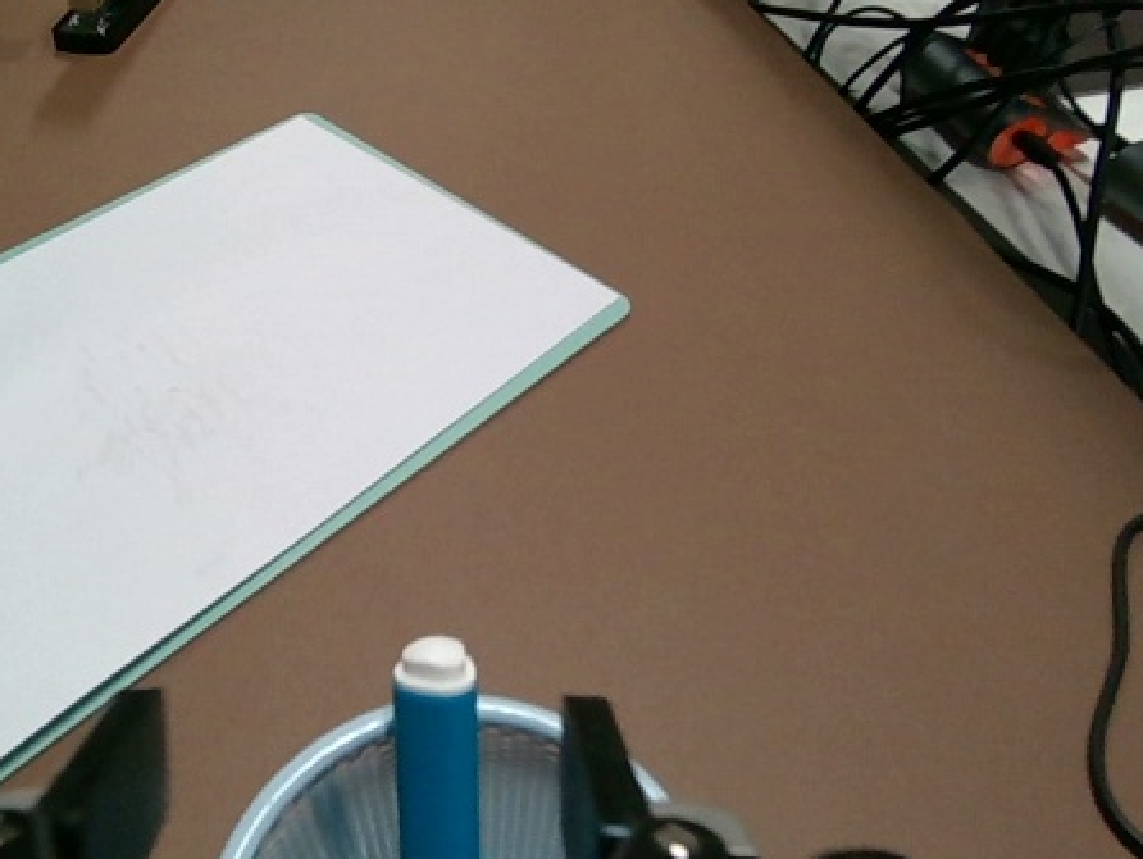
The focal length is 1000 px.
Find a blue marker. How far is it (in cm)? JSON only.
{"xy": [436, 698], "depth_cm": 16.9}
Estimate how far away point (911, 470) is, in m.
0.358
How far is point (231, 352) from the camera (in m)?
0.399
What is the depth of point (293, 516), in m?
0.341
